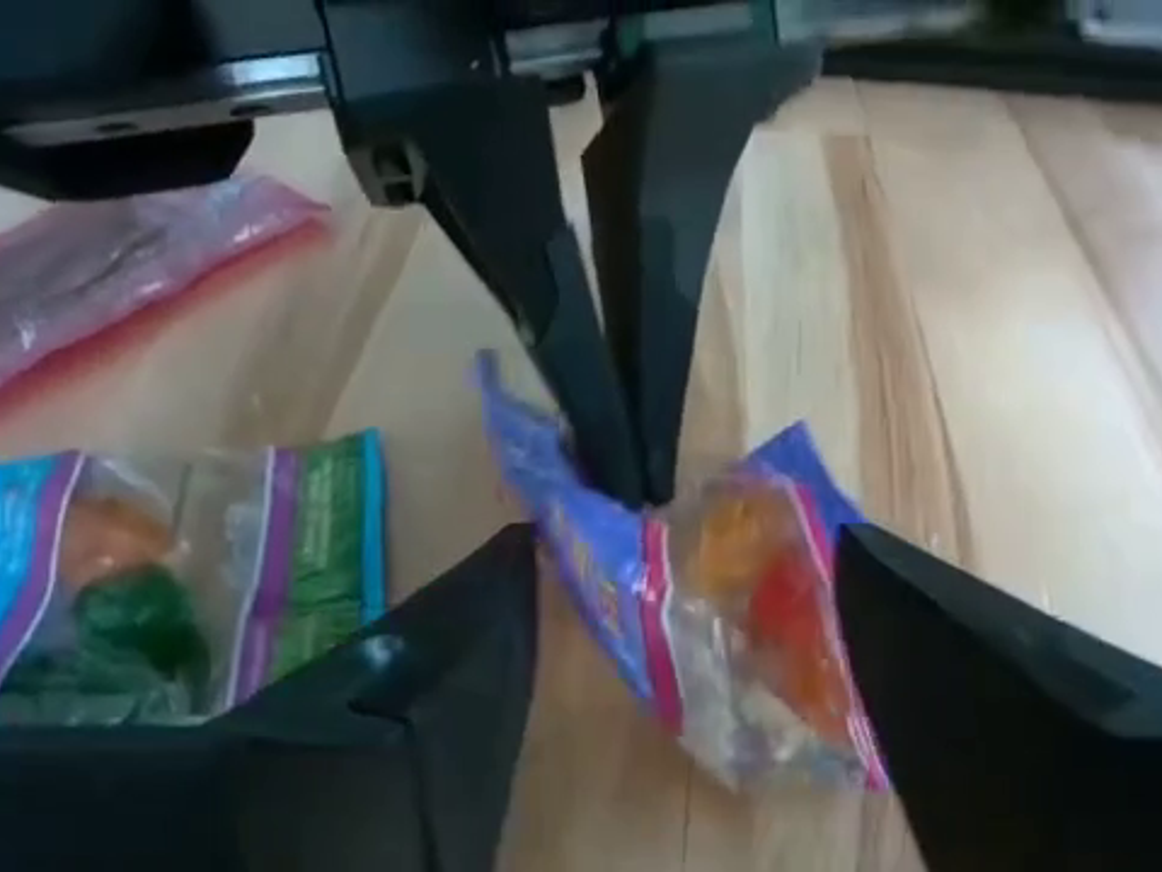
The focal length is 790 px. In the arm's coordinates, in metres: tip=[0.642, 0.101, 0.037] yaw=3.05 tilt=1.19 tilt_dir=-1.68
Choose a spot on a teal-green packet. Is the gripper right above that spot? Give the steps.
Teal-green packet: at (156, 582)
Spot straight below the gripper: (693, 654)
Error right in the picture ~ -0.086 m
Error up in the picture ~ 0.008 m
Picture right, in the arm's axes = (cos(yaw), sin(yaw)) = (cos(3.05), sin(3.05)) = (-0.996, 0.091)
Picture up, in the arm's axes = (-sin(yaw), cos(yaw)) = (-0.091, -0.996)
Move = error right * picture right + error up * picture up = -0.086 * (-0.996, 0.091) + 0.008 * (-0.091, -0.996) = (0.085, -0.016) m
Goal = tip + move = (0.642, 0.101) + (0.085, -0.016) = (0.727, 0.085) m
Distance to move = sqrt(0.085**2 + (-0.016)**2) = 0.086 m
Lined up (within 0.02 m)? 0.086 >= 0.02, so no
